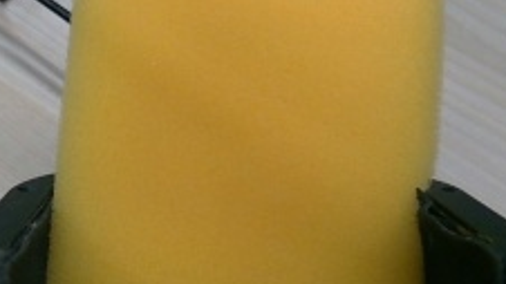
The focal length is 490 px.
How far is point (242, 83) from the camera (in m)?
0.088
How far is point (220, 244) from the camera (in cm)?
8.6
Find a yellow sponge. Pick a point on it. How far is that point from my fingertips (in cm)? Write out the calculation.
Where the fingertips would meet: pixel (225, 202), depth ≈ 11.2 cm
Yellow sponge: pixel (249, 135), depth ≈ 8.7 cm
Ahead = object depth - fingertip depth = 8.7 - 11.2 = -2.5 cm
Right of the fingertips ≈ 0.2 cm
Down from the fingertips ≈ -1.3 cm
Distance = sqrt(ahead^2 + right^2 + down^2) = sqrt((-2.5)^2 + 0.2^2 + (-1.3)^2) = 2.8 cm
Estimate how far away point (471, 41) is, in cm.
26.8
